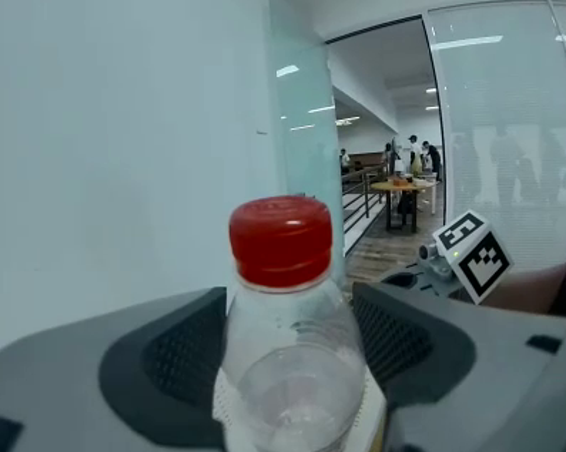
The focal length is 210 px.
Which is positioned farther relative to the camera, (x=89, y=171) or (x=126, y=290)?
(x=126, y=290)

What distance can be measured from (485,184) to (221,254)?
70.74 inches

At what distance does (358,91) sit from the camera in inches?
107.00

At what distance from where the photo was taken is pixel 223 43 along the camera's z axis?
0.761 meters

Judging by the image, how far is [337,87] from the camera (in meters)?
2.187

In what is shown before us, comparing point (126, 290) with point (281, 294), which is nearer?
point (281, 294)

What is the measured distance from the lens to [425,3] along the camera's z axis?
889 mm

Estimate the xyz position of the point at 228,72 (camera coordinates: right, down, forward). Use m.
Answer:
(-0.264, -0.710, 0.827)

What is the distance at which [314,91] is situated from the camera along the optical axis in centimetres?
141.8

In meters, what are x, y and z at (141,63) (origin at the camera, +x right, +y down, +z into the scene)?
(-0.501, -0.534, 0.529)

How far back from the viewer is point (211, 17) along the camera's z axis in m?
0.672

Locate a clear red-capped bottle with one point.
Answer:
(285, 372)

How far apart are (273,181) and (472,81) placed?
5.267ft

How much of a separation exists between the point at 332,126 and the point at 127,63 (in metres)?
1.573

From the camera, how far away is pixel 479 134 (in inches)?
43.46

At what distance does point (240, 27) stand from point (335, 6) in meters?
1.177

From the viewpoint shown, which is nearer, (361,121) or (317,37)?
(317,37)

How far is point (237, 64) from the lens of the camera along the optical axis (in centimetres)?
85.4
